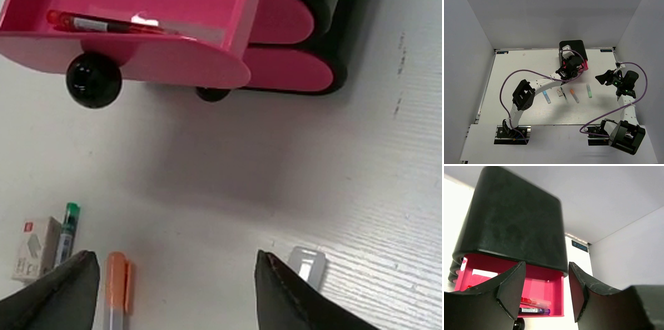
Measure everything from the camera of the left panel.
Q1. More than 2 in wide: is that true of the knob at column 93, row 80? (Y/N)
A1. N

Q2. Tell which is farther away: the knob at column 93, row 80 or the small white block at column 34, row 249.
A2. The small white block

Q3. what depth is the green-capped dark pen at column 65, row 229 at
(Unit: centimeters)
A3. Approx. 42.2 cm

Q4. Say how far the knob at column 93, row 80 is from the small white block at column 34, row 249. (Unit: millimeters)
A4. Approx. 207 mm

